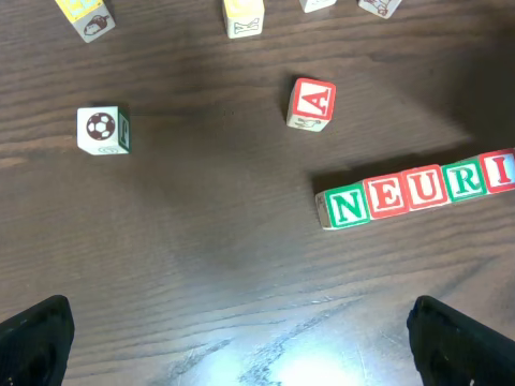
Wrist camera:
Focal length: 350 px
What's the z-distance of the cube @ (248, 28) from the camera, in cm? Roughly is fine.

28

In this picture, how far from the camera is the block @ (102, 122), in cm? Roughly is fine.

25

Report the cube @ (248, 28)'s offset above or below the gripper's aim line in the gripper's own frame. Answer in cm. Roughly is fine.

7 up

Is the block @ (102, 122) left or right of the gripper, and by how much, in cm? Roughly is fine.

10 left

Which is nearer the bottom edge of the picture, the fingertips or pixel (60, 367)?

pixel (60, 367)

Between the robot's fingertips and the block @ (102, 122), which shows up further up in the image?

the block @ (102, 122)

